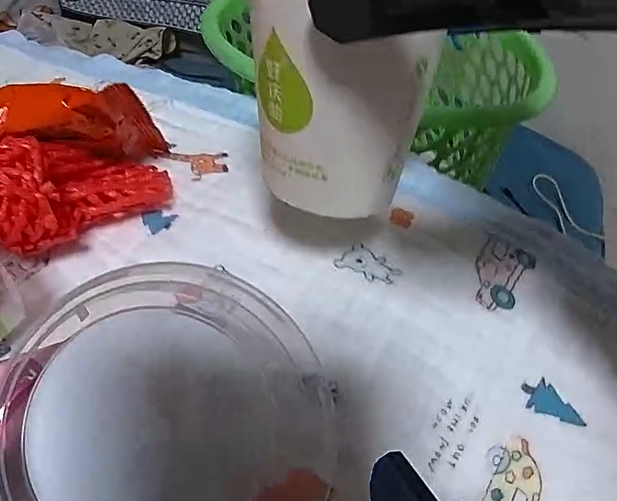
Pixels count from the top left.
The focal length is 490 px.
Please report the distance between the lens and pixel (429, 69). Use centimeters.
14.6 cm
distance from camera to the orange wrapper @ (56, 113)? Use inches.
7.3 in
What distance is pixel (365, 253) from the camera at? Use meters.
0.221 m
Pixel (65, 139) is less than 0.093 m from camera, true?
No
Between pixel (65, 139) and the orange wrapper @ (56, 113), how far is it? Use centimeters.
1.4 cm
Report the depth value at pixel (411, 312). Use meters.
0.199 m
